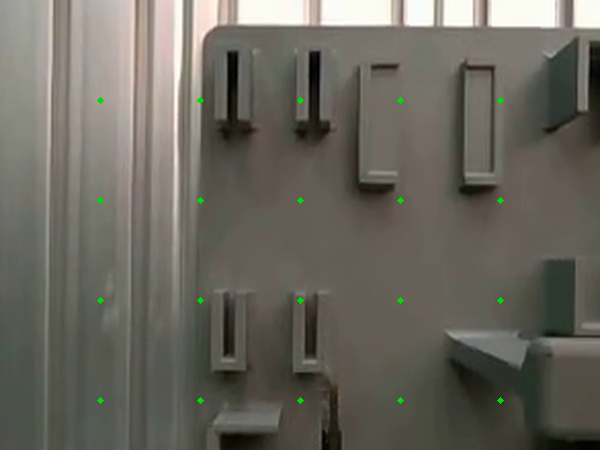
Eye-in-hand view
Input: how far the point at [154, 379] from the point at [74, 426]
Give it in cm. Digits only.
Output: 4.5
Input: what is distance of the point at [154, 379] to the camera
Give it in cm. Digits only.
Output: 37.9
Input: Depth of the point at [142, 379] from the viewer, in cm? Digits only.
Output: 37.9
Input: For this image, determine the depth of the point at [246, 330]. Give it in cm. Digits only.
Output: 35.6
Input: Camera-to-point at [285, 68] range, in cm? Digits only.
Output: 38.1
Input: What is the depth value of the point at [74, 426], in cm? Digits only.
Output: 37.7
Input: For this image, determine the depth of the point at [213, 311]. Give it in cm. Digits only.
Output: 35.3
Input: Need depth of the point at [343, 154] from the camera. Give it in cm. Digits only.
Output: 37.9
